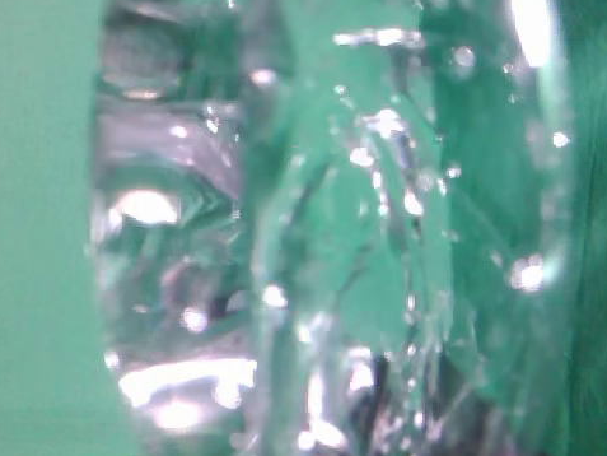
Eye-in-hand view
Looking through the camera, point column 89, row 352 is about 24 cm away.
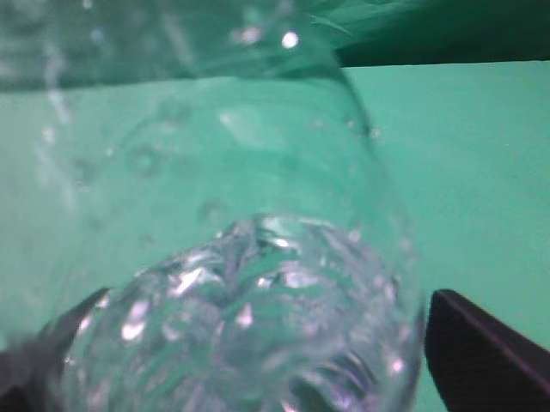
Looking through the camera, point column 474, row 81 is about 35 cm away.
